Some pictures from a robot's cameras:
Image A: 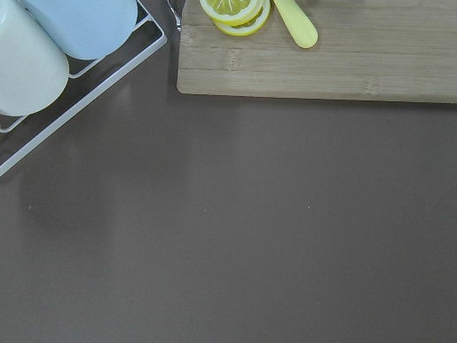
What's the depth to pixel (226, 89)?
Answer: 40 cm
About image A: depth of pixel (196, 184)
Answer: 40 cm
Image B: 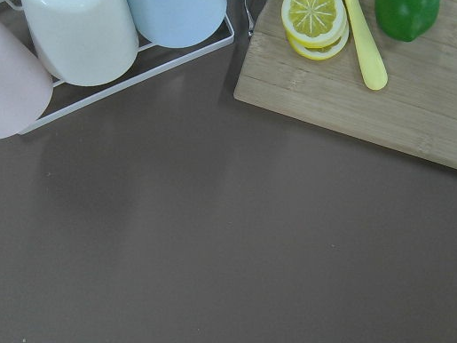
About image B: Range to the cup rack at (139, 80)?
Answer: 40 cm
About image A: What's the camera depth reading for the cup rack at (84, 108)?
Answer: 42 cm
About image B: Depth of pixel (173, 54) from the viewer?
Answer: 40 cm
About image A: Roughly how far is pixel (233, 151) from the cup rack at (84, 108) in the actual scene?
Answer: 16 cm
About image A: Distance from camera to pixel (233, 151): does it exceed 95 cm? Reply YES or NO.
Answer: NO
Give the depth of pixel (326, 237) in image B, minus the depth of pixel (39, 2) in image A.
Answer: 10 cm
